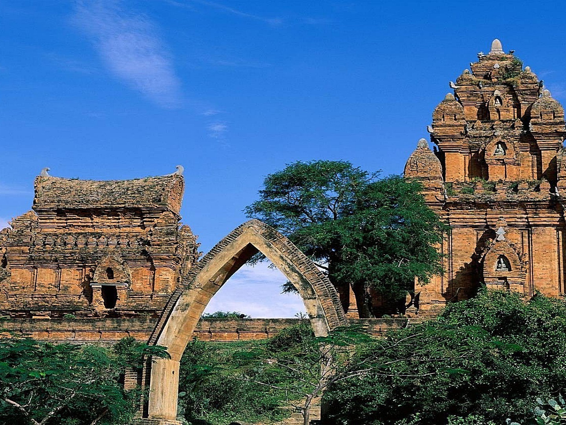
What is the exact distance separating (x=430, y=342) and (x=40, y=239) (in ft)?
73.6

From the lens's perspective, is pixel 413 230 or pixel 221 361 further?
pixel 413 230

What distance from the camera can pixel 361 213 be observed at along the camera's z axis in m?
35.4

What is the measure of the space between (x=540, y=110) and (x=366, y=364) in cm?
2715

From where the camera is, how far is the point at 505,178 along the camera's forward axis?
42057 millimetres

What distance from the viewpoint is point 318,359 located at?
18050 mm

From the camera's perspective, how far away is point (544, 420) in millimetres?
13333

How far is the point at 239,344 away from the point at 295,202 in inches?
310

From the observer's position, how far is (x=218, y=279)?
62.3 feet

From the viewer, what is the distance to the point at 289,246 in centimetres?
1828

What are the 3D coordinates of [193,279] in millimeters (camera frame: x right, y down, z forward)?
(-1799, 1350, 18899)

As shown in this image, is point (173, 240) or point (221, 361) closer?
point (221, 361)

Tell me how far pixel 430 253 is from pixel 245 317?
7.75 meters

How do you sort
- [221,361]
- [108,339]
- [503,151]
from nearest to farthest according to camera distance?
[221,361] < [108,339] < [503,151]

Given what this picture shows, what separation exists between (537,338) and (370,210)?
49.5 ft

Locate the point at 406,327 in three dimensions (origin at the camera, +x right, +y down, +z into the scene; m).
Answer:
(3.49, 3.24, 26.38)

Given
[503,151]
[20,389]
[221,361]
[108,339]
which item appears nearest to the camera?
[20,389]

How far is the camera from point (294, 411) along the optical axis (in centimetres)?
2269

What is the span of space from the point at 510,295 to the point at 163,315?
13.3 metres

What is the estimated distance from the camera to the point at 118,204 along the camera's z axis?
131 ft

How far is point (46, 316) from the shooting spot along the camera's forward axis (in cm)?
3610

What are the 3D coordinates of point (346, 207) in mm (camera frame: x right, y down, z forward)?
(2524, -194, 36914)

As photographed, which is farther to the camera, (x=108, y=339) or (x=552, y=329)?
(x=108, y=339)
